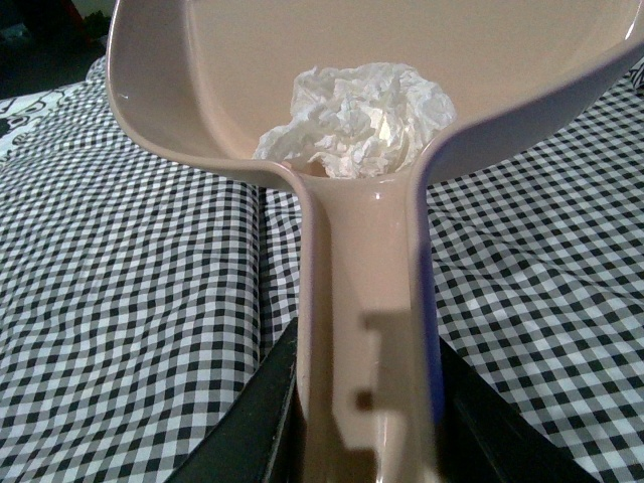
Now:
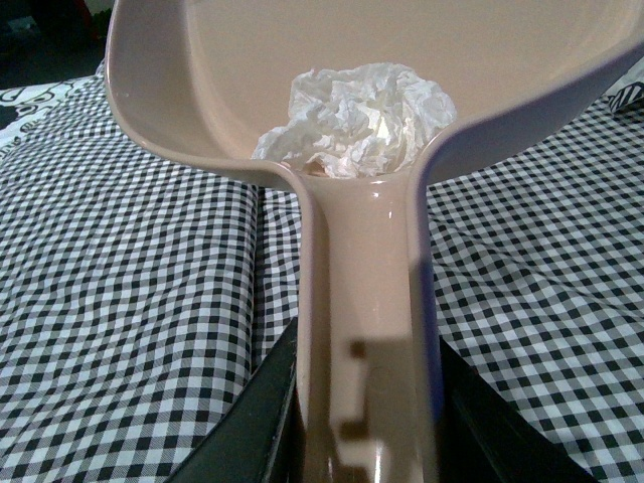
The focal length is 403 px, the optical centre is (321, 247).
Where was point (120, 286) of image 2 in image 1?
[116, 310]
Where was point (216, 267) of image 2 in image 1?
[218, 285]
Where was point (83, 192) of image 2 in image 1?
[74, 209]
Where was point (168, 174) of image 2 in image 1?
[163, 184]
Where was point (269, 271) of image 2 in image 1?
[274, 282]
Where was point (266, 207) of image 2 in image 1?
[268, 213]
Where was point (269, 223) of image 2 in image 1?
[272, 230]
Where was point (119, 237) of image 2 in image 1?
[113, 257]
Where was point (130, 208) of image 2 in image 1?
[124, 224]
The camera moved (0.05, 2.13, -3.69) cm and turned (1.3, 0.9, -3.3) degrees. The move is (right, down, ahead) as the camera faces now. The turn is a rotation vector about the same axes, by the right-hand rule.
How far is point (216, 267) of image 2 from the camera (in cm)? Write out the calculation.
Match in image 1: (218, 285)
Lens distortion: small
With the camera's turn undone = (218, 285) rotated by (-1.3, -0.9, 3.3) degrees = (209, 288)
Disparity in y = 288 - 267 = 21 px
Pixels from centre = 288 - 247 = 41 px
Depth = (focal length * move down - pixels from centre * move ahead) / disparity = (403 * 2.13 - 41 * (-3.69)) / 21 = (858.39 - (-151.29)) / 21 = 1009.68 / 21 = 48.1 cm
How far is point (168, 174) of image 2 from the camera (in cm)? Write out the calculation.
Match in image 1: (163, 184)
Lens distortion: small
With the camera's turn undone = (163, 184) rotated by (-1.3, -0.9, 3.3) degrees = (160, 184)
Disparity in y = 184 - 174 = 10 px
Pixels from centre = 184 - 247 = -63 px
Depth = (focal length * move down - pixels from centre * move ahead) / disparity = (403 * 2.13 - (-63) * (-3.69)) / 10 = (858.39 - 232.47) / 10 = 625.92 / 10 = 62.6 cm
